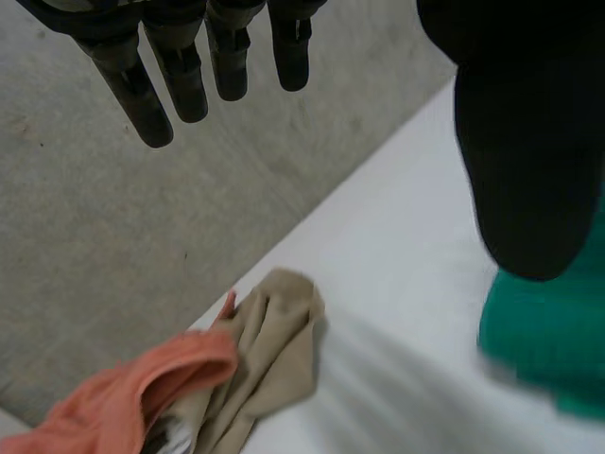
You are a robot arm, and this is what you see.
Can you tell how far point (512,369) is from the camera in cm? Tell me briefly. Depth: 23.1 cm.
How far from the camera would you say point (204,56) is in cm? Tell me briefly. 62.9 cm.
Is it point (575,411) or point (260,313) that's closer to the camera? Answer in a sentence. Point (575,411) is in front.
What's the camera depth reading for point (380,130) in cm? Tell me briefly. Estimated at 77.8 cm.
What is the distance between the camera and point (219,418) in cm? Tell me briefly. Depth: 32.5 cm.
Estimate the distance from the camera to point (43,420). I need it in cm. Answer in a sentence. It's 60.3 cm away.
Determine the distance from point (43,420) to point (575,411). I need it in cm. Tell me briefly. 73.4 cm or so.
